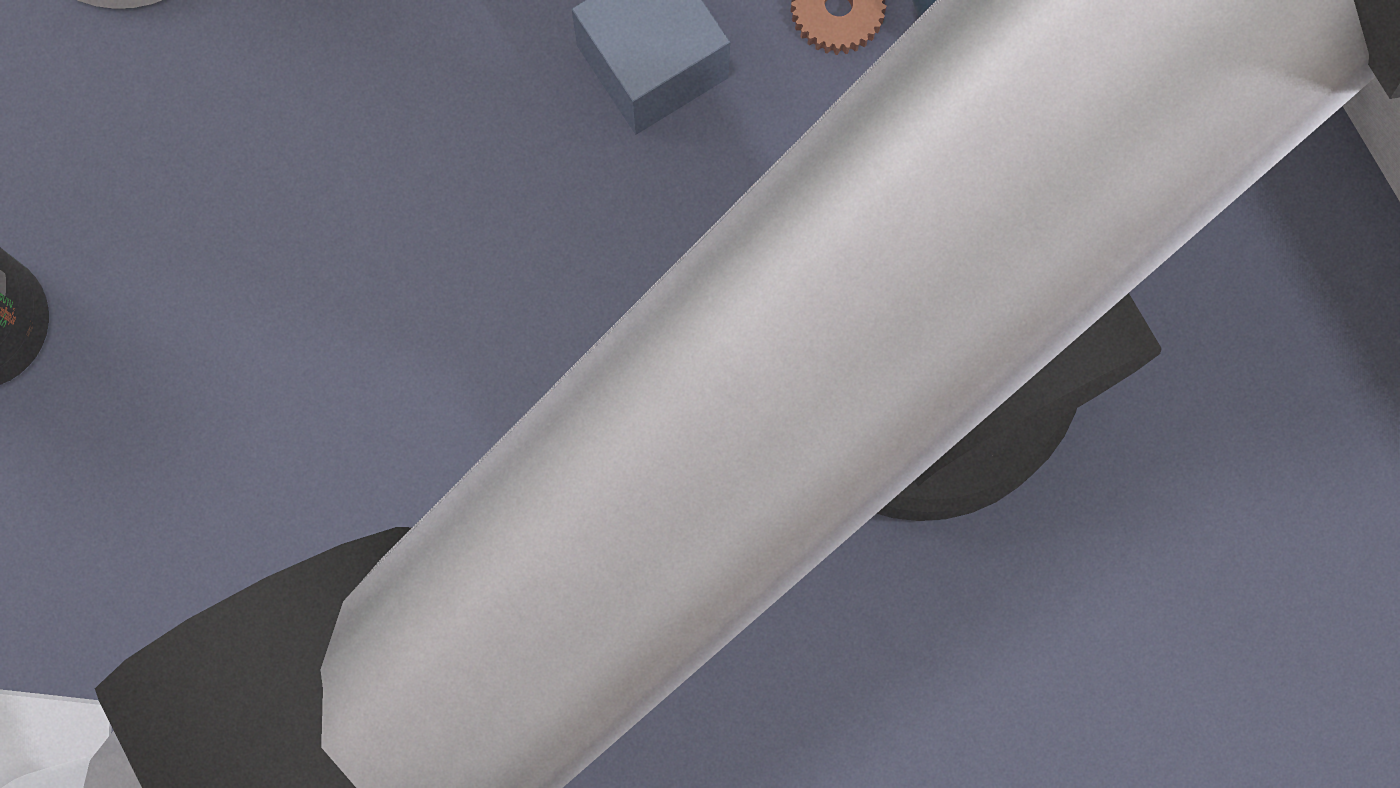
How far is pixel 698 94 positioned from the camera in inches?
33.11

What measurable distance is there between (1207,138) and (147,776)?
280 mm

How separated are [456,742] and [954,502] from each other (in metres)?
0.344

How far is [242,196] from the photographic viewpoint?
83.6 cm

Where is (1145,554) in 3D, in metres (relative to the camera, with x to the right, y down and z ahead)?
(0.166, 0.060, 0.814)

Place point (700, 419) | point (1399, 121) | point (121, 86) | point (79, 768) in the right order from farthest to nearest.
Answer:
point (121, 86) → point (1399, 121) → point (79, 768) → point (700, 419)

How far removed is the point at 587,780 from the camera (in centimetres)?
79.8

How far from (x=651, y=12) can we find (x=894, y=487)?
1.304 feet

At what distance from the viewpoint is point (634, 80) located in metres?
0.801

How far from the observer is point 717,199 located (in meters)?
0.837

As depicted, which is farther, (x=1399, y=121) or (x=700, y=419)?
(x=1399, y=121)

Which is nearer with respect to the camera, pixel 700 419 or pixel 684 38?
pixel 700 419

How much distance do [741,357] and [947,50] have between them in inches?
2.80

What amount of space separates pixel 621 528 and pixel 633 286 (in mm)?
394

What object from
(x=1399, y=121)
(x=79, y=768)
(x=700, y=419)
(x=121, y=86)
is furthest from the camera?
(x=121, y=86)

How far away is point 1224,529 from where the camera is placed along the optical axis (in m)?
0.816

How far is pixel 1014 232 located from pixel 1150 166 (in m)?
0.027

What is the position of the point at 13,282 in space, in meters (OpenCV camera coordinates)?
(-0.245, -0.040, 0.780)

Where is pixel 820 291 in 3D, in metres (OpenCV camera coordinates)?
(0.023, -0.019, 0.414)

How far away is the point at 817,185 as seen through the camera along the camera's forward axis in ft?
1.367

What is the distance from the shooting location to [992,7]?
0.396m

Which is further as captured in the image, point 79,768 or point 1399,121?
point 1399,121

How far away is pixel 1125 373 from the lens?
0.687m
